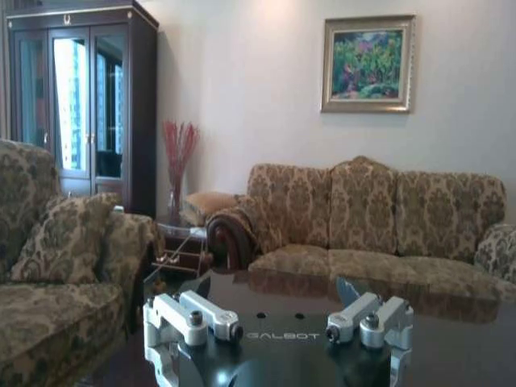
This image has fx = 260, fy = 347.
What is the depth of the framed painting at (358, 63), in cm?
230.8
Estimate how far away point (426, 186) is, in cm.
207.9
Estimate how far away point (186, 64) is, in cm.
284.9
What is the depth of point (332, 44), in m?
2.481
